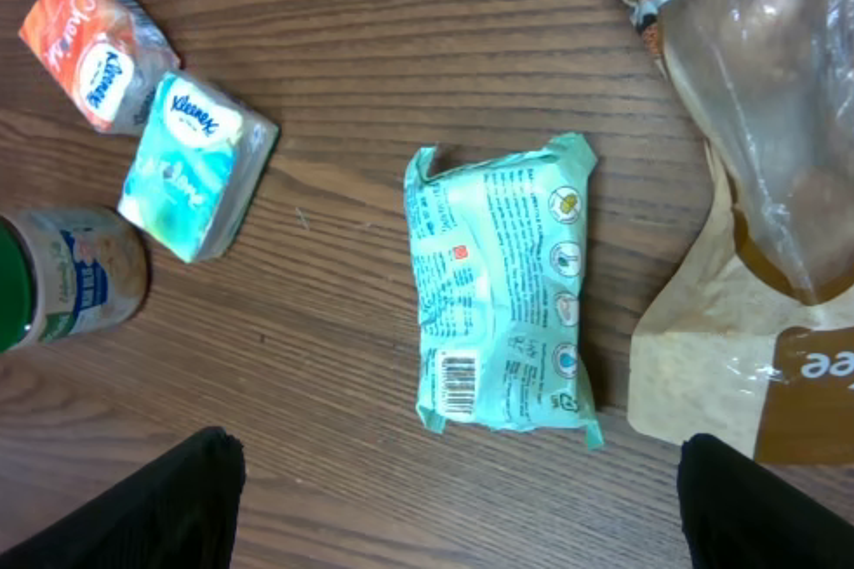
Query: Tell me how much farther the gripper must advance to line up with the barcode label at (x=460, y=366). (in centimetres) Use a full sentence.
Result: To be level with the barcode label at (x=460, y=366), the gripper must still advance 11.6 cm.
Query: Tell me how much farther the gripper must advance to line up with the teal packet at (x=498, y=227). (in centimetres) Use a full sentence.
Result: To be level with the teal packet at (x=498, y=227), the gripper must still advance 11.8 cm.
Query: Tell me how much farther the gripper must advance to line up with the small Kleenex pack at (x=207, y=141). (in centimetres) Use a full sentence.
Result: To be level with the small Kleenex pack at (x=207, y=141), the gripper must still advance 17.4 cm.
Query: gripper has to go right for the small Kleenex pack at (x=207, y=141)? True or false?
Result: False
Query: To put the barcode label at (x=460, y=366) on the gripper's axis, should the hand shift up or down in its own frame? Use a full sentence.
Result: In the tool frame, pointing straight at the barcode label at (x=460, y=366) requires the gripper to move down.
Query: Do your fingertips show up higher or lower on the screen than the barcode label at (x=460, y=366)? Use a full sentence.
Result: In the 2D image, the fingertips appear lower than the barcode label at (x=460, y=366).
